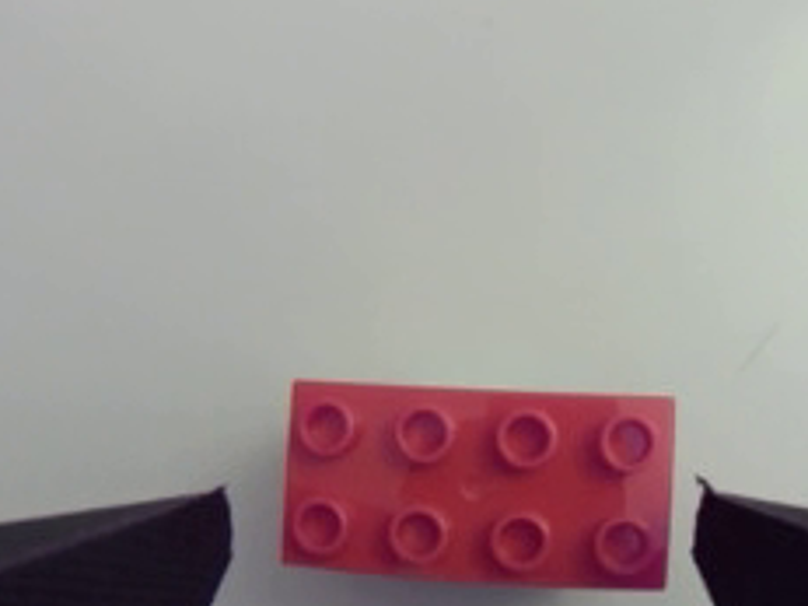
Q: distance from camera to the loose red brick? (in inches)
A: 4.9 inches
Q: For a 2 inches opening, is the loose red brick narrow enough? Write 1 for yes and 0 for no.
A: 1
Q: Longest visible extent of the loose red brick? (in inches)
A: 2.5 inches
